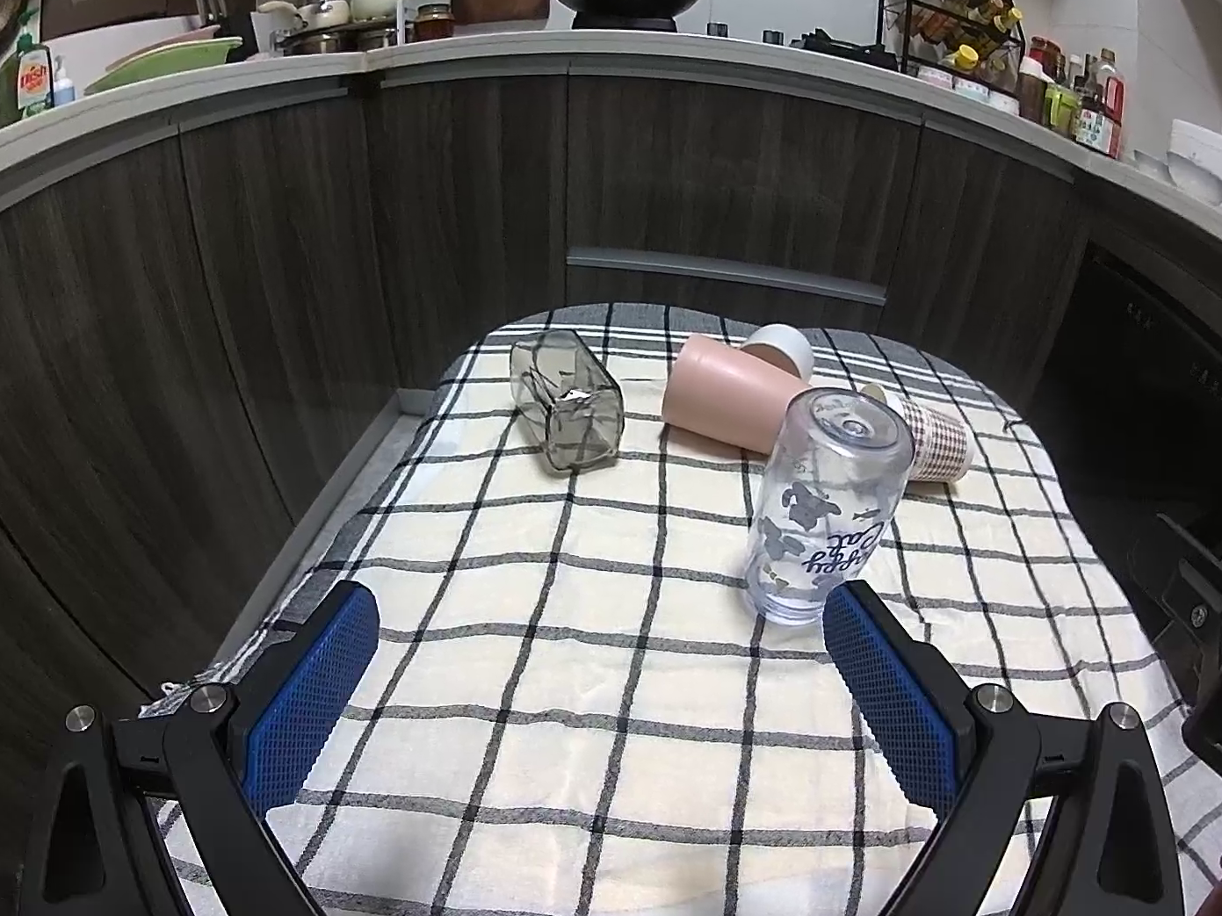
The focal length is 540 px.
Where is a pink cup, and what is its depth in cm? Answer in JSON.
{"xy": [731, 401], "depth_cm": 37.7}
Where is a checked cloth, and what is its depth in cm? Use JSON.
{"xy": [571, 714], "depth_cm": 23.5}
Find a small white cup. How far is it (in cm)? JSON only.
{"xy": [778, 346], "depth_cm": 40.8}
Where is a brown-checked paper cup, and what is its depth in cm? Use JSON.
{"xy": [931, 437], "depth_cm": 34.4}
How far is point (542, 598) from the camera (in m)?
0.292
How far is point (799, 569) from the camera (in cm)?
24.8
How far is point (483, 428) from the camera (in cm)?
41.7
